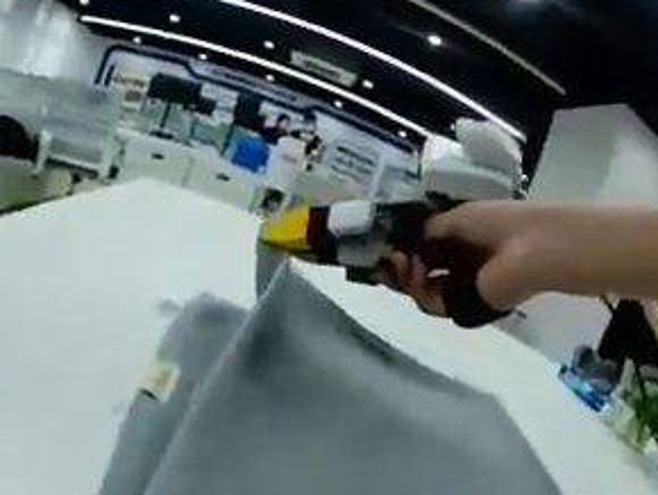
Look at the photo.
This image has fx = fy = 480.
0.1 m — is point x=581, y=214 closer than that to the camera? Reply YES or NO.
NO

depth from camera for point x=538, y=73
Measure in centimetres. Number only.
395.2

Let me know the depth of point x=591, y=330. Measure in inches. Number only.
112.2

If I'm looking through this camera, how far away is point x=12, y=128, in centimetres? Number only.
203.7

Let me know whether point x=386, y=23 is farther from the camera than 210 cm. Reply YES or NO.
YES

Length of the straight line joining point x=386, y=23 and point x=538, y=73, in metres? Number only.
1.546

